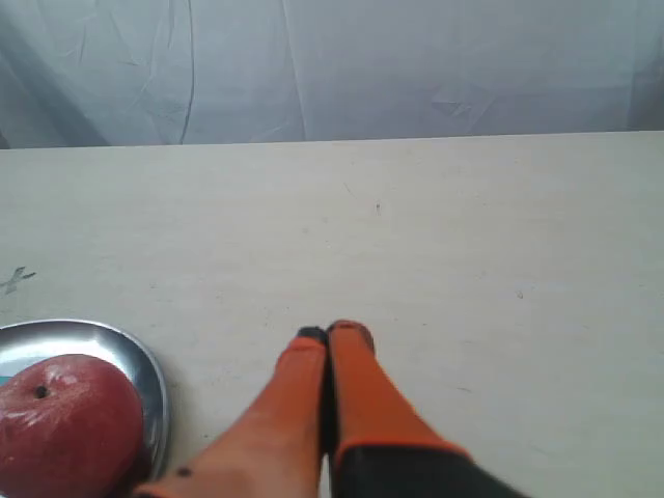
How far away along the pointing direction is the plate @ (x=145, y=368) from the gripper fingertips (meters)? 0.214 m
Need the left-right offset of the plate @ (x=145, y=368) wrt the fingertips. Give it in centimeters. 13.1 cm left
